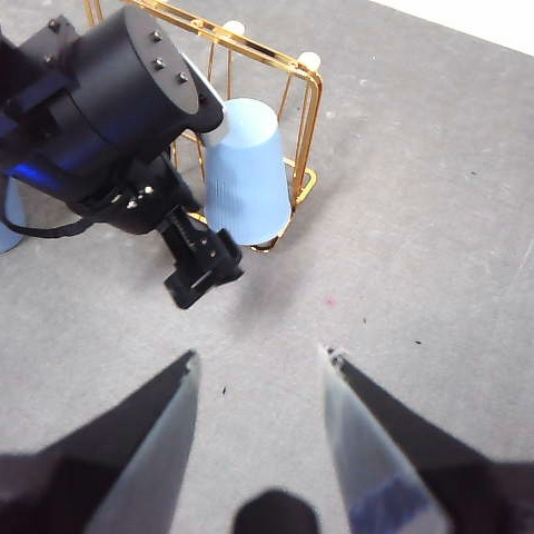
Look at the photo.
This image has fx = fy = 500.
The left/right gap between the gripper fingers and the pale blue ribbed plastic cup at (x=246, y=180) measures 17 millimeters to the left.
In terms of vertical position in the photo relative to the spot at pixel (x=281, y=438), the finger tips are further up.
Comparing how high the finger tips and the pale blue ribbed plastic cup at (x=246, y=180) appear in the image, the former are lower.
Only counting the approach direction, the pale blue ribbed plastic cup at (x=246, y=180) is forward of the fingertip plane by 275 millimeters.
